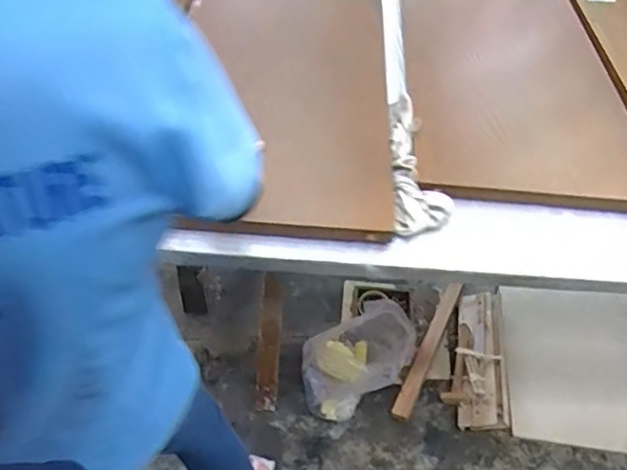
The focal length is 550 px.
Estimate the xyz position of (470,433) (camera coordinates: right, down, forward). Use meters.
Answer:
(0.404, 0.511, 1.425)

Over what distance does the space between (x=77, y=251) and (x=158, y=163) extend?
0.207ft

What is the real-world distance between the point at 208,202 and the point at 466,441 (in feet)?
4.166

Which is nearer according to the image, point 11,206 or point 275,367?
point 11,206

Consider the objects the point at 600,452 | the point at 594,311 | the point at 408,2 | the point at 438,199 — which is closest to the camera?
the point at 438,199

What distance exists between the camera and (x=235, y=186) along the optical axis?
388 mm

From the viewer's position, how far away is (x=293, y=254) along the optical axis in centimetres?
80.8

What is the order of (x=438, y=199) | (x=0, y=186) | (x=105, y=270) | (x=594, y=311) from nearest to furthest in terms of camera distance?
(x=0, y=186) < (x=105, y=270) < (x=438, y=199) < (x=594, y=311)

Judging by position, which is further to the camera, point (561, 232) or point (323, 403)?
point (323, 403)

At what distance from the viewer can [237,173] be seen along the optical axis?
1.263ft

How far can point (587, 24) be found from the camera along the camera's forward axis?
124.8 centimetres

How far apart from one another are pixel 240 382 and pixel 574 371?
35.71 inches

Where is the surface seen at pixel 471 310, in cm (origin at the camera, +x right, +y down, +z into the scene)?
(46.6, 22.3, 163.7)

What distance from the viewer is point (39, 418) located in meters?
0.389

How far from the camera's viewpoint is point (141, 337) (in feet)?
1.434

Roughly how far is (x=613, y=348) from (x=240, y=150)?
1.482 metres

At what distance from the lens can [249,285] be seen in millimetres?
1780

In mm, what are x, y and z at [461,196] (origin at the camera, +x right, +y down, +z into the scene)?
(239, -62, 895)

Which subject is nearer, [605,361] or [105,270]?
[105,270]

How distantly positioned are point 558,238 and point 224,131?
71.3 cm

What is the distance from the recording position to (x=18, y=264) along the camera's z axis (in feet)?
0.922

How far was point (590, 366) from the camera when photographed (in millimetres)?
1514

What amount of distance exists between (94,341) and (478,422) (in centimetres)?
127.2
